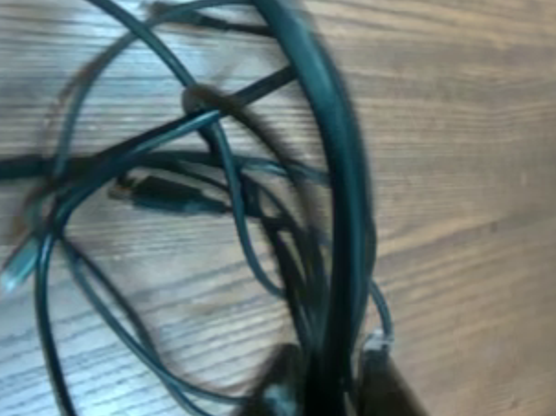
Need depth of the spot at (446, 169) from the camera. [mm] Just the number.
363

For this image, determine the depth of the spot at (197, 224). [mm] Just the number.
316

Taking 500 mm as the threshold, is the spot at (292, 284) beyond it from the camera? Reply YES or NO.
NO

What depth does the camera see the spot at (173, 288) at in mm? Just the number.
317

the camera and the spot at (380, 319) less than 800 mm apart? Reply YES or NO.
YES

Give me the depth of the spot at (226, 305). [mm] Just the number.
329

